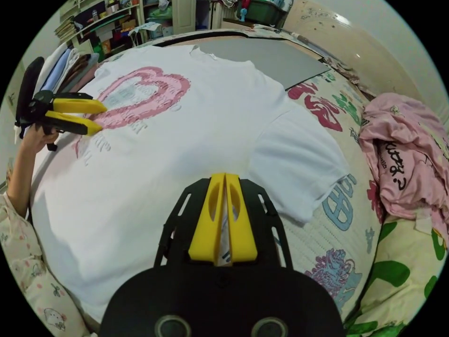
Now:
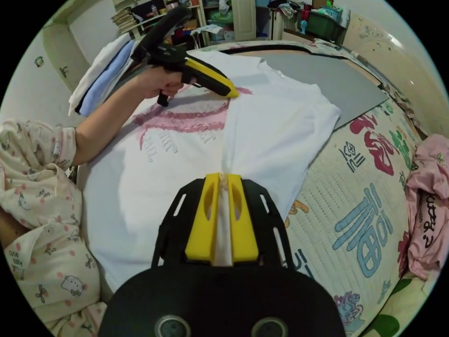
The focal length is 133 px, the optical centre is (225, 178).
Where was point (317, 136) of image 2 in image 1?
[253, 105]
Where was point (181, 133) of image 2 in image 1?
[113, 130]
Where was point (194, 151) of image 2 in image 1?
[126, 144]
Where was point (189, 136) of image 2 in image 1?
[121, 131]
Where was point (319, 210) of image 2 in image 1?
[268, 175]
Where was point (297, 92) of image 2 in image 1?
[230, 70]
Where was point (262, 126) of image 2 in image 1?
[194, 106]
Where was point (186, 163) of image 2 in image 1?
[120, 158]
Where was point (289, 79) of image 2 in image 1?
[222, 61]
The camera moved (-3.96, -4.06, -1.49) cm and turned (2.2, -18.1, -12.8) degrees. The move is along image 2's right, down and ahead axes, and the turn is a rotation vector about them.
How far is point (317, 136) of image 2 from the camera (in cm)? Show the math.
In image 1: (253, 105)
Lens distortion: too large to triangulate
Depth by eye ≈ 32.6 cm
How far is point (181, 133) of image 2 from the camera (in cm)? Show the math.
In image 1: (113, 130)
Lens distortion: too large to triangulate
Depth by eye ≈ 37.2 cm
